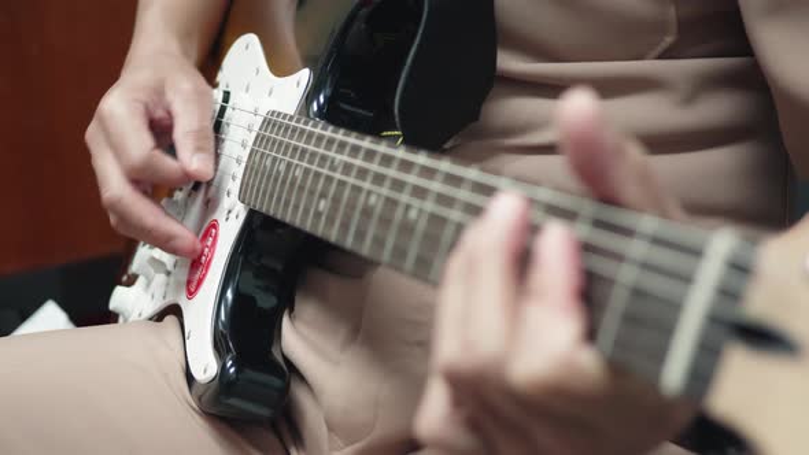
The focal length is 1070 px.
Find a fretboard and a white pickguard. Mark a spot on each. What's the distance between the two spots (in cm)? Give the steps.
Fretboard: pixel (442, 195), depth ~ 41.5 cm
White pickguard: pixel (211, 204), depth ~ 63.0 cm
Gap across the image ~ 12.8 cm
Depth gap = 63.0 - 41.5 = 21.5 cm
Straight-line distance = sqrt(gap across the image**2 + depth gap**2) = sqrt(12.8**2 + 21.5**2) = 25.0 cm
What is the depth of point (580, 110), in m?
0.37
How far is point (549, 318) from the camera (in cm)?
36.9
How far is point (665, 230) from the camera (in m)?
0.36
